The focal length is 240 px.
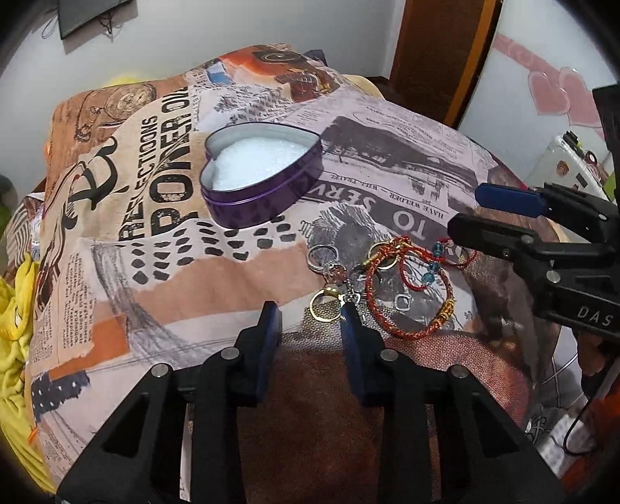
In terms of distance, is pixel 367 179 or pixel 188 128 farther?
pixel 188 128

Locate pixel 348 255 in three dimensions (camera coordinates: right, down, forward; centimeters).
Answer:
(2.4, 0.3, 15.1)

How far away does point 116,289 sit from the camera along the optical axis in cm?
10.2

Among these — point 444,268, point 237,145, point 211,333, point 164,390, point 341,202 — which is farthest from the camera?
point 237,145

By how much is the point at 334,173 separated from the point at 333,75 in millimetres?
347

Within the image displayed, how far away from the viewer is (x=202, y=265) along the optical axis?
0.420 ft

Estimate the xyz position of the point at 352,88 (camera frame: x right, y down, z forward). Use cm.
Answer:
(7.4, -28.5, 34.7)

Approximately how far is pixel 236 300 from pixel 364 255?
3.28 inches

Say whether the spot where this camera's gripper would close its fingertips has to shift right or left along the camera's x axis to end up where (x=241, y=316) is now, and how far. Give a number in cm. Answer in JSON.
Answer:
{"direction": "left", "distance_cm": 3.3}

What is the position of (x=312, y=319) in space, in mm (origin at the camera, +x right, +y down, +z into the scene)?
(1, 38, 125)

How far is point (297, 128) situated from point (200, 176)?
0.297 ft

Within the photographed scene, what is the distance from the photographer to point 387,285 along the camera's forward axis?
138 millimetres

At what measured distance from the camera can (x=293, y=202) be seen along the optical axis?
176 millimetres

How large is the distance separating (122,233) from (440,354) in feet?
0.746

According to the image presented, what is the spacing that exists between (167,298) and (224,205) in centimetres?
7.0

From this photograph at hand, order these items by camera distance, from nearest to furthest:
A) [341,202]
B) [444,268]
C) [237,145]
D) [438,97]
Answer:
1. [444,268]
2. [341,202]
3. [237,145]
4. [438,97]

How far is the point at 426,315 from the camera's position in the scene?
0.122 m

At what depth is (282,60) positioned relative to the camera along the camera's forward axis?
0.493 m

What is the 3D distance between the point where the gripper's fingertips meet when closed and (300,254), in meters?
0.038

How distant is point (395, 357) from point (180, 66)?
1.475m

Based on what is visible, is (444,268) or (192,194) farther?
(192,194)

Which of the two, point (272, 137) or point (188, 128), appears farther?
point (188, 128)

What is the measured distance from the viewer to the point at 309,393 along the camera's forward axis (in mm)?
92

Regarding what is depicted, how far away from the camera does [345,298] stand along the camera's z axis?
134 mm

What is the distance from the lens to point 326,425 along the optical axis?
8.1 centimetres

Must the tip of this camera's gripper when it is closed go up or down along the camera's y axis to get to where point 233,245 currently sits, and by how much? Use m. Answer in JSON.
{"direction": "up", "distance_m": 0.038}

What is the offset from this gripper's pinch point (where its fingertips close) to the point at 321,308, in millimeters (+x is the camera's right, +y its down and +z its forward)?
(6, -2, 0)
